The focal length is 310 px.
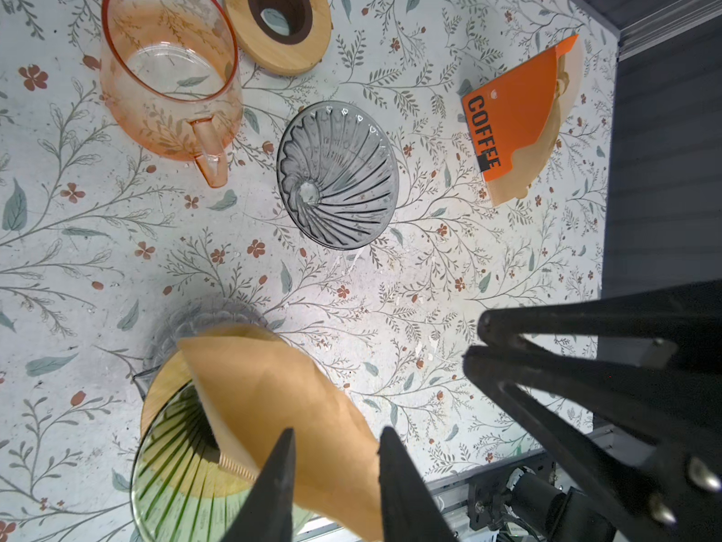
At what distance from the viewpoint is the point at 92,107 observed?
0.740ft

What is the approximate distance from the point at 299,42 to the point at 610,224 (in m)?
0.710

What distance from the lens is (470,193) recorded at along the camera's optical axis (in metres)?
0.439

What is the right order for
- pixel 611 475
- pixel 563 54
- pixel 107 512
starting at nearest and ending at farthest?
pixel 611 475 → pixel 107 512 → pixel 563 54

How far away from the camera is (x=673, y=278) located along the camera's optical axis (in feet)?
1.970

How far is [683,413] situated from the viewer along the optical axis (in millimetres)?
83

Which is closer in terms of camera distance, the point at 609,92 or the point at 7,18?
the point at 7,18

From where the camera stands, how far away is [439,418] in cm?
42.4

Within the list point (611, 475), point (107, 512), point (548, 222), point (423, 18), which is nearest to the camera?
point (611, 475)

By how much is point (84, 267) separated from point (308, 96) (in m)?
0.251

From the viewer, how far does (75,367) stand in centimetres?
22.4

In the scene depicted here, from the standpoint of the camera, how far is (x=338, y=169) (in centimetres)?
29.3

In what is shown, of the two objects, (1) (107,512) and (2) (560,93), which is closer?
(1) (107,512)

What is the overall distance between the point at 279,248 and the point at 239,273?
46mm

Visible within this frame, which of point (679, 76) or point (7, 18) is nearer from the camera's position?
point (7, 18)

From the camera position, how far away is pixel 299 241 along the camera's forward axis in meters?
0.316

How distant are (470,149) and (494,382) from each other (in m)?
0.385

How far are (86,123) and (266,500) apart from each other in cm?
29.6

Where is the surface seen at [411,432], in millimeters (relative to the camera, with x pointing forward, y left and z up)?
(400, -63, -194)

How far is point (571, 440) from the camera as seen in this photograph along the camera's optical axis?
4.53 inches

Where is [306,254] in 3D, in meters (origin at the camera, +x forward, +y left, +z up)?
(0.321, 0.059, 0.016)

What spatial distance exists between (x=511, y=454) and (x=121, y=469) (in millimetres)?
522

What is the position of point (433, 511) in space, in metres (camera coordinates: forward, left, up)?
(0.065, -0.015, -0.047)
